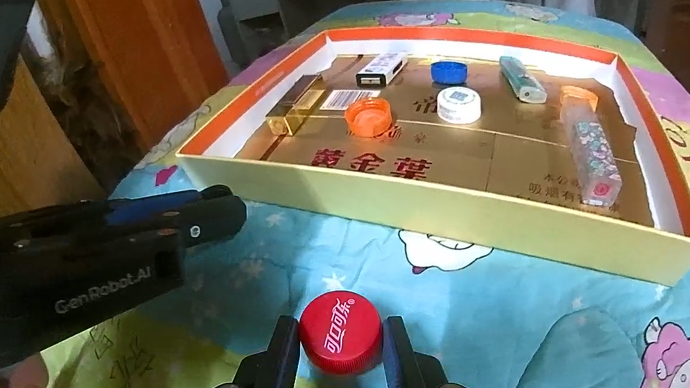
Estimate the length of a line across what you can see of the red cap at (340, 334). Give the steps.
True size ≈ 3.0 cm
Endpoints: (340, 291), (340, 374)
Apparent size = 374 − 291 = 83 px
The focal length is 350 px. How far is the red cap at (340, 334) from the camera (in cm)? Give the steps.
Depth = focal length × true size ÷ apparent size = 350 × 3.0 ÷ 83 = 12.7 cm
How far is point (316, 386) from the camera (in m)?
0.128
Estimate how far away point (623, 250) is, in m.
0.114
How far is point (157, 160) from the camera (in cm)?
27.6
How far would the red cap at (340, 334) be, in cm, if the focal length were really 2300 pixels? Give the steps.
Depth = focal length × true size ÷ apparent size = 2300 × 3.0 ÷ 83 = 83.1 cm
